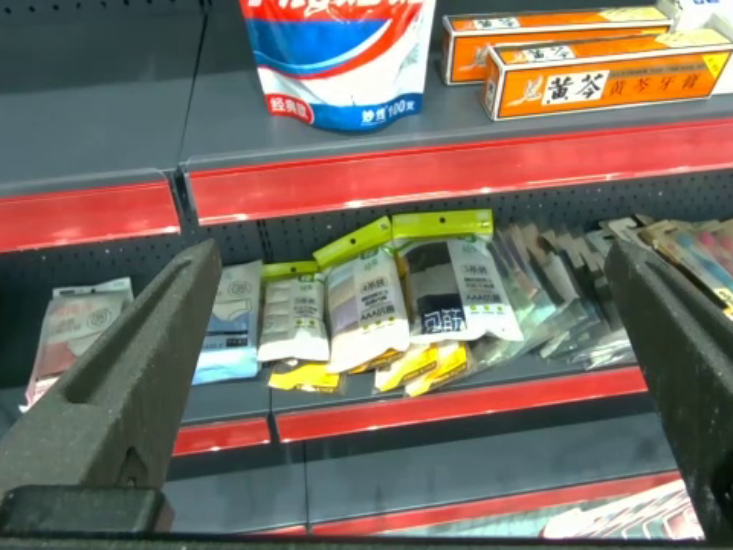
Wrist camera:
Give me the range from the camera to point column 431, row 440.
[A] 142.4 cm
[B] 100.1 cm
[B]
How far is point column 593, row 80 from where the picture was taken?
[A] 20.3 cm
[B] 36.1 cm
[B]
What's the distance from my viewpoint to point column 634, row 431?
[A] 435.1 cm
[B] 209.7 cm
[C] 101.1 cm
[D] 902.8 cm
[C]
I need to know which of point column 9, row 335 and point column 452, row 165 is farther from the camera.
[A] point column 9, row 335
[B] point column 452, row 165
[A]
